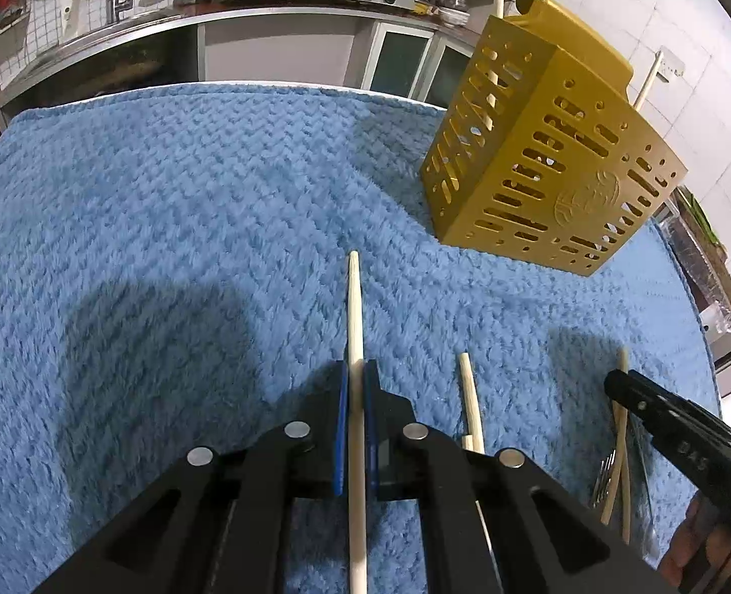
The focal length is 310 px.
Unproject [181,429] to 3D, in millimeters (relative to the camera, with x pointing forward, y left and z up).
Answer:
(97, 70, -51)

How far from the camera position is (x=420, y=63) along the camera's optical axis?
3.344ft

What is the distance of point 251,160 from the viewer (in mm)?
177

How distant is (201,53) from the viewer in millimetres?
542

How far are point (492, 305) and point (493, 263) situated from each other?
33 mm

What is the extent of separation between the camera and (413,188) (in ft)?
0.659

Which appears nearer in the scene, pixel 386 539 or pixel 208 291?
pixel 386 539

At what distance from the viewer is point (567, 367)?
15.9cm

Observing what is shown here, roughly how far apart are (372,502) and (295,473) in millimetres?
54

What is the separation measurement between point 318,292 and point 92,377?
114 mm

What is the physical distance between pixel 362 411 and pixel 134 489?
101 mm

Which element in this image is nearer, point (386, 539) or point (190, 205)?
point (386, 539)

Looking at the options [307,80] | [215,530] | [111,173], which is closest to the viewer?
[215,530]

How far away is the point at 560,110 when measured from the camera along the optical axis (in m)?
0.099

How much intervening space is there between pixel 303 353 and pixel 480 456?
80mm

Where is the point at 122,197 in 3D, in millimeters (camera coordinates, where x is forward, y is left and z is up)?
(139, 147, 60)

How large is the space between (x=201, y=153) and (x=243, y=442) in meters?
0.177

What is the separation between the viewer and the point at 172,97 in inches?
7.97

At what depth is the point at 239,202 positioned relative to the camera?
0.518 ft

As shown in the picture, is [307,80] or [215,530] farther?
[307,80]

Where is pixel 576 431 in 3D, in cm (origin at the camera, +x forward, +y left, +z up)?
(13.8, -12.3, -7.8)

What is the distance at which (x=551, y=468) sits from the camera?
12.4cm

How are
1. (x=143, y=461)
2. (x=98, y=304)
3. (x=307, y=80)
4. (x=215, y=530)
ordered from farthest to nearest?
(x=307, y=80) → (x=98, y=304) → (x=143, y=461) → (x=215, y=530)
